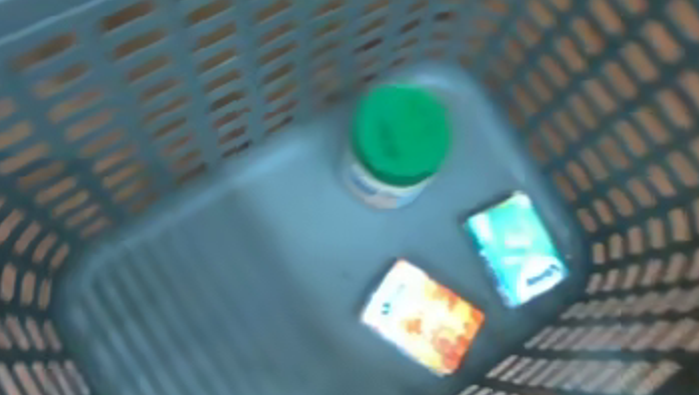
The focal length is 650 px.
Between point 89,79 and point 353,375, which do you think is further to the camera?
point 353,375

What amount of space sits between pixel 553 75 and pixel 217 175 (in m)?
0.249

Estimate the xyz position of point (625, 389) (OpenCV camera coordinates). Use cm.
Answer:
(12.9, 9.0, 28.7)

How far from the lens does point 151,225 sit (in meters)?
0.478

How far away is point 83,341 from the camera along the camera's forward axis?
1.483ft

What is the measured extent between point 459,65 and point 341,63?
0.390 feet

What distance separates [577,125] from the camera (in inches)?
17.45

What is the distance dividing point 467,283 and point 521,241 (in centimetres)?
5.3

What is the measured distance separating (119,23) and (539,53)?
271mm

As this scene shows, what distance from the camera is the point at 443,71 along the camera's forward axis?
1.710 feet

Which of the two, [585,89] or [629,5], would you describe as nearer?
[629,5]

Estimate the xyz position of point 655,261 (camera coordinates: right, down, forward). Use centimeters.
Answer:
(20.5, 4.3, 41.2)

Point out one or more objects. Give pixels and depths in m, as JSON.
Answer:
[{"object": "orange pack", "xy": [423, 315], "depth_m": 0.455}, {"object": "green-capped bottle", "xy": [397, 137], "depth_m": 0.429}, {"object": "small teal pack", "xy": [513, 247], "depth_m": 0.473}]

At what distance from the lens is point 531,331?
1.555 feet

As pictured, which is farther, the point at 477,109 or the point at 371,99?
the point at 477,109

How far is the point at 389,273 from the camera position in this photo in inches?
18.28

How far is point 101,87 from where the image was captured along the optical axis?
33.0cm

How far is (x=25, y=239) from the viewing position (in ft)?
1.286
